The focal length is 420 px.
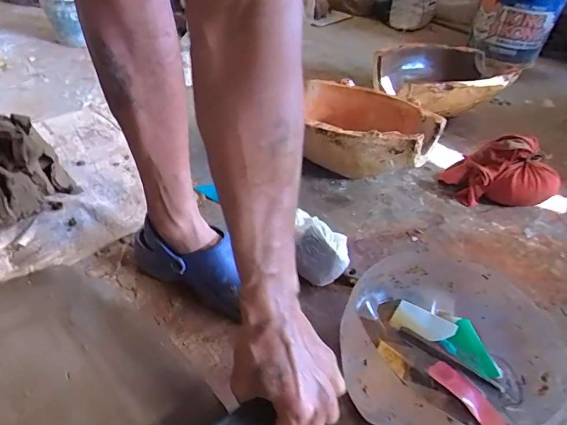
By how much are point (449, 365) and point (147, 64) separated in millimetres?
519

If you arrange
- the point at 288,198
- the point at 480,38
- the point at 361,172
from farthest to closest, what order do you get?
the point at 480,38 → the point at 361,172 → the point at 288,198

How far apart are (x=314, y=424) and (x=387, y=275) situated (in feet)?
0.932

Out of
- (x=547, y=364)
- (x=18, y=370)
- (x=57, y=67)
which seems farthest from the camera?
(x=57, y=67)

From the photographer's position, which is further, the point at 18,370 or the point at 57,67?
the point at 57,67

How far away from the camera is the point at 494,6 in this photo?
1.498 metres

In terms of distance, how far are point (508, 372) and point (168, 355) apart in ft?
1.458

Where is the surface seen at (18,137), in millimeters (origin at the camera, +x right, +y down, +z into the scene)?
(-389, -110, 605)

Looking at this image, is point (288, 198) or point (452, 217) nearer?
point (288, 198)

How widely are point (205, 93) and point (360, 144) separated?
0.511m

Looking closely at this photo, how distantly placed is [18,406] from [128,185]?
0.501 m

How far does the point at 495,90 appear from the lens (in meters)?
1.100

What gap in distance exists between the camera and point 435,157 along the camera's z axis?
1103 millimetres

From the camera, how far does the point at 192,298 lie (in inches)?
24.43

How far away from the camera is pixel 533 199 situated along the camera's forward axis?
0.852m

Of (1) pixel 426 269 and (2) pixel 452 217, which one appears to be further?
(2) pixel 452 217

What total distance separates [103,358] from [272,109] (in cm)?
29.2

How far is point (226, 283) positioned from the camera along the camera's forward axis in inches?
23.21

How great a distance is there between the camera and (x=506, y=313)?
1.889ft

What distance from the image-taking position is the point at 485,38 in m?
1.545

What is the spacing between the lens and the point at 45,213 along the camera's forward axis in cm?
71.7

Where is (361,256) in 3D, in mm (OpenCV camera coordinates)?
(135, 77, 740)

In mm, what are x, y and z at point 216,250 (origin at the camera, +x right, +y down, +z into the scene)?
(-95, 54, 595)
